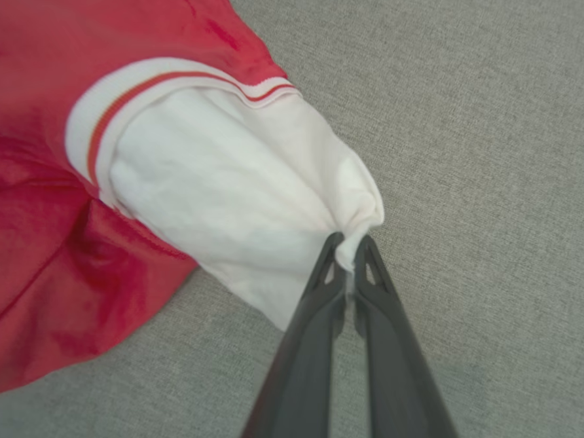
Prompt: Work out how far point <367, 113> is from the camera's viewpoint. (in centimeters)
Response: 16.3 cm

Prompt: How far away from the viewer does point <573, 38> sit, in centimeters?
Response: 16.0 cm

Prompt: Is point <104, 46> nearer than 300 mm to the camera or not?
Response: yes

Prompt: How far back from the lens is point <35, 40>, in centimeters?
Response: 14.9 cm

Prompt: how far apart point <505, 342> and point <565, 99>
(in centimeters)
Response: 13.7 cm

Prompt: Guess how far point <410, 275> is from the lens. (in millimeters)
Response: 154 mm

